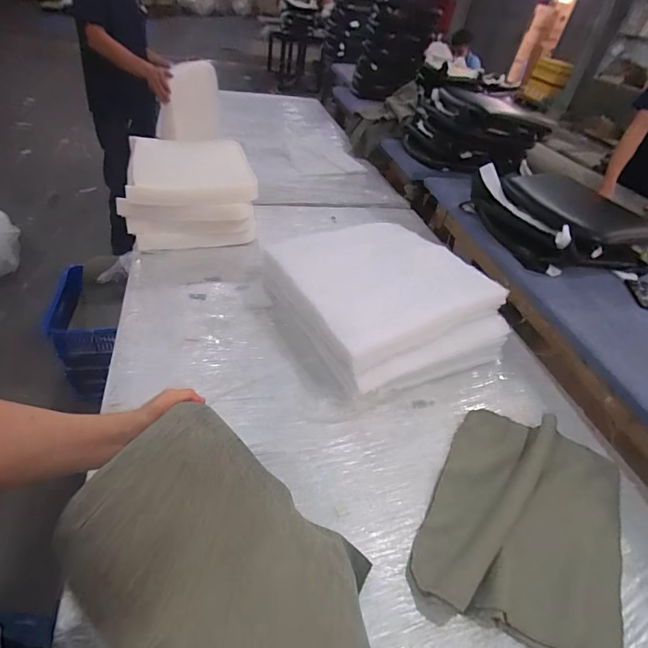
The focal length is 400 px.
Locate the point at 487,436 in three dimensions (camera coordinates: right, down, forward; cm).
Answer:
(38.5, 26.5, 97.2)

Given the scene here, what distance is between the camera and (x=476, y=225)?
154.6 centimetres

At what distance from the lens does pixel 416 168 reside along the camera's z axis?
6.524ft

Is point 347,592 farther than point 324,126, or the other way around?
point 324,126

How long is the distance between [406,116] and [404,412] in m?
1.71

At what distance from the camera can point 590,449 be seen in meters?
0.99

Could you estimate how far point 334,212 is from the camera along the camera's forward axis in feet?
5.72

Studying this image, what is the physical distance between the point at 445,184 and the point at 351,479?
1.45 meters

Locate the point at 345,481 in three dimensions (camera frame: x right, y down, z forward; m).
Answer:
(0.043, 0.326, 0.836)

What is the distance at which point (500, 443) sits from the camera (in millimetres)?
961

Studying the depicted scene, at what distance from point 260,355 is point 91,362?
2.712 ft

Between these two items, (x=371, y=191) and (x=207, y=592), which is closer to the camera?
(x=207, y=592)

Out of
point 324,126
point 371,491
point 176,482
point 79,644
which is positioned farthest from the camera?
point 324,126

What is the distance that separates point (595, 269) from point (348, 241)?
2.801ft

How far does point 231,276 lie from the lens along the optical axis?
4.311 feet

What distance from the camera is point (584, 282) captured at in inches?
52.64

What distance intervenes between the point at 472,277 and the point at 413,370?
365 mm

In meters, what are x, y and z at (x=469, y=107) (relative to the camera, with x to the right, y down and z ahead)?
(0.624, -0.933, 1.743)

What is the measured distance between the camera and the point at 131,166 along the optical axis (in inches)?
55.23

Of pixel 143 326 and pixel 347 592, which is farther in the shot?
pixel 143 326

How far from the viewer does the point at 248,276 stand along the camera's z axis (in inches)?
51.63

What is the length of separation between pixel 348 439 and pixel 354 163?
174.7 centimetres

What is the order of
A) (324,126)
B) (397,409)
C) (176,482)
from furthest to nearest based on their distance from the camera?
(324,126)
(397,409)
(176,482)
